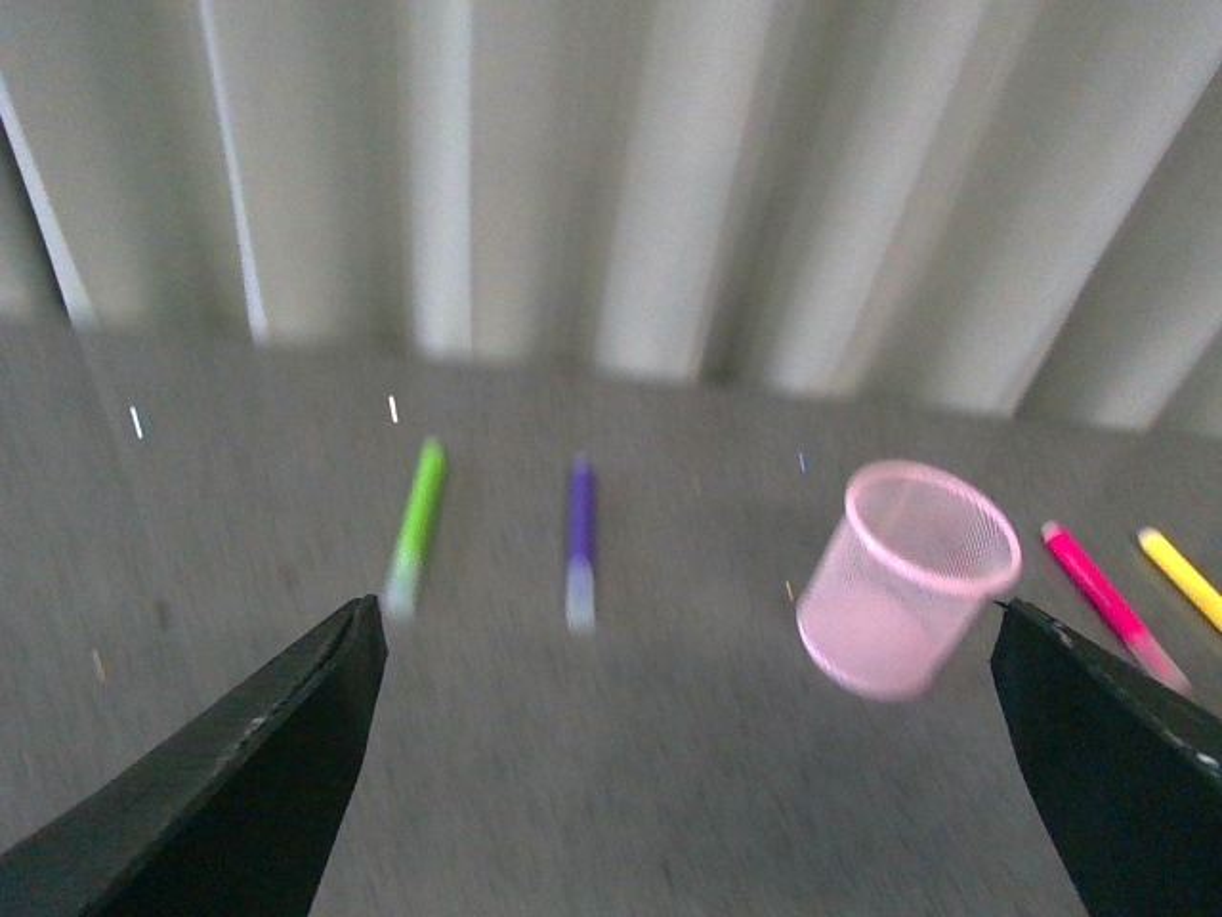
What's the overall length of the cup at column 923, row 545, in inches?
5.2
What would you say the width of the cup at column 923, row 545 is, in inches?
3.2
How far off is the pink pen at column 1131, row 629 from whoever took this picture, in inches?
19.1
